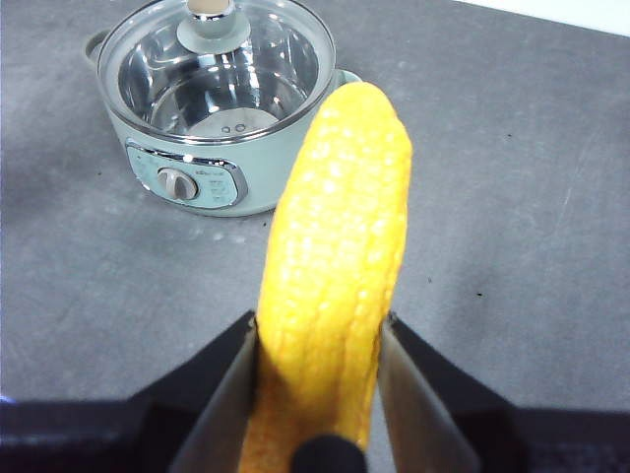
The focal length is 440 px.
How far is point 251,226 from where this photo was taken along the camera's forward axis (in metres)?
0.509

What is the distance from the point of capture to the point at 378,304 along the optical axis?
0.373 feet

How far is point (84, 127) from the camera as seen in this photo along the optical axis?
0.577 metres

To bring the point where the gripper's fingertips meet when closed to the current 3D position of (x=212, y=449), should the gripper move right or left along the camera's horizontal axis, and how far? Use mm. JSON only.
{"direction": "left", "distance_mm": 22}

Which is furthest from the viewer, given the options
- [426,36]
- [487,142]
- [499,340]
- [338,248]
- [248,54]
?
[426,36]

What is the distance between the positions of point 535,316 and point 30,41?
780 millimetres

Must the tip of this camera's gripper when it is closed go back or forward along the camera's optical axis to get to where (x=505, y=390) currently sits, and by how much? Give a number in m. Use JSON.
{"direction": "forward", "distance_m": 0.289}

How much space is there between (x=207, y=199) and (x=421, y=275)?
0.789 ft

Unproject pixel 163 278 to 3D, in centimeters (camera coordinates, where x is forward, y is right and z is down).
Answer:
(47.1, -16.9, 4.6)

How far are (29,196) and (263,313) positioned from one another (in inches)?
20.57

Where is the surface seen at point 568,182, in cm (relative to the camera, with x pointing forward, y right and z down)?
(55.3, 30.4, -6.5)

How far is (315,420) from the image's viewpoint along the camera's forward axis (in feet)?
0.372

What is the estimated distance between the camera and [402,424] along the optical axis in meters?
0.103

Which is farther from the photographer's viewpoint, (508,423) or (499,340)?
(499,340)

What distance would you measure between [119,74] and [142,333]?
0.262 m

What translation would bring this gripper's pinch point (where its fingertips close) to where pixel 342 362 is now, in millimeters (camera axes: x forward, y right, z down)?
(-21, 5, 6)

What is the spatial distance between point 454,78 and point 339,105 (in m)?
0.594

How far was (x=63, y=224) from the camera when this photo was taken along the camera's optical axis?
50.0 cm

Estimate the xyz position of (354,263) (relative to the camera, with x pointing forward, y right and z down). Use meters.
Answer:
(0.110, 0.008, 0.007)

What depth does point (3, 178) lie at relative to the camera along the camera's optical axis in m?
0.529

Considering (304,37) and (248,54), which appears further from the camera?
(248,54)

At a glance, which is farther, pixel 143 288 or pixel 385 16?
pixel 385 16

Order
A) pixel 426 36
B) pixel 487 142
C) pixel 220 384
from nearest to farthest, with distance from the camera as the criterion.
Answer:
pixel 220 384
pixel 487 142
pixel 426 36

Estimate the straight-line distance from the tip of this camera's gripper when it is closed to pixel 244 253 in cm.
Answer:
36.7

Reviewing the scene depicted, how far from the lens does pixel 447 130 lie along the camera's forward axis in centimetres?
59.3

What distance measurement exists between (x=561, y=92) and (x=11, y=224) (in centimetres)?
72.9

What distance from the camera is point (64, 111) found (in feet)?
1.933
